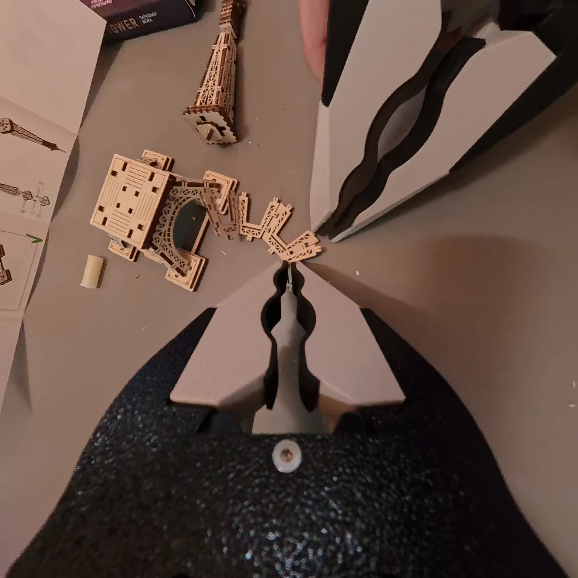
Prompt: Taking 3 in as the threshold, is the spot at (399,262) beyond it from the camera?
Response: Yes

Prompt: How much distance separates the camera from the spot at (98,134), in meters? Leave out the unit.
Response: 0.202

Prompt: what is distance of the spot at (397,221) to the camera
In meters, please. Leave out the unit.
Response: 0.142

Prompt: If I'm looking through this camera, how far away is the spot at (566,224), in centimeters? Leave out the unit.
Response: 12.2

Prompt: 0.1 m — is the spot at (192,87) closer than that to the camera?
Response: No

